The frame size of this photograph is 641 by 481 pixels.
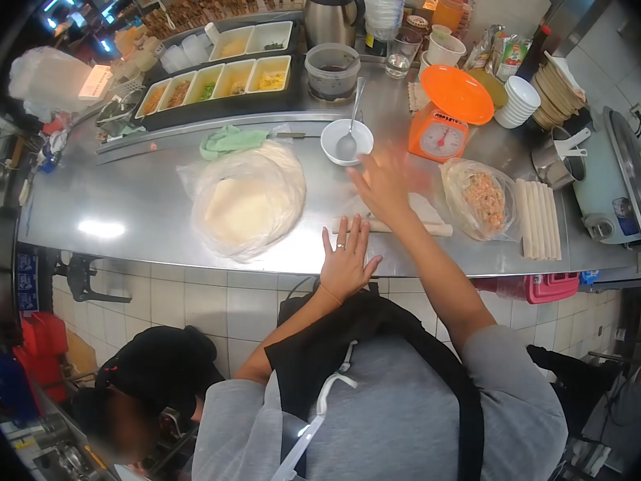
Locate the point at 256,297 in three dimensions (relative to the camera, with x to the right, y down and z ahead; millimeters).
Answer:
(-362, 319, 1338)

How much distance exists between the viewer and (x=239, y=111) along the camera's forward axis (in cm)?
52.4

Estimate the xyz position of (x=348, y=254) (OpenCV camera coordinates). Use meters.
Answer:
(0.051, 0.026, 0.451)

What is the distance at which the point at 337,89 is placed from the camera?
0.485 m

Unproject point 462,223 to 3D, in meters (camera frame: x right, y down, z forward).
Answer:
(0.301, -0.036, 0.460)

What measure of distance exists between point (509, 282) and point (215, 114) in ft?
4.099

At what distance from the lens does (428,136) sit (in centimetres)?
45.3

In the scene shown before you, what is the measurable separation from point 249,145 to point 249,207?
5.81 inches

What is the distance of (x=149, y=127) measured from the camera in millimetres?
548

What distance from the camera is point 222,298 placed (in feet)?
4.447

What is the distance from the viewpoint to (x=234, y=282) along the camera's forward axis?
1.346m

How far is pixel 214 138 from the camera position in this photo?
1.644 feet

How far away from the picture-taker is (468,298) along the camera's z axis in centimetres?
29.3

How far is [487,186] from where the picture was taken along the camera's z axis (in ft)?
1.429

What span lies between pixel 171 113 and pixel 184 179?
23.1cm
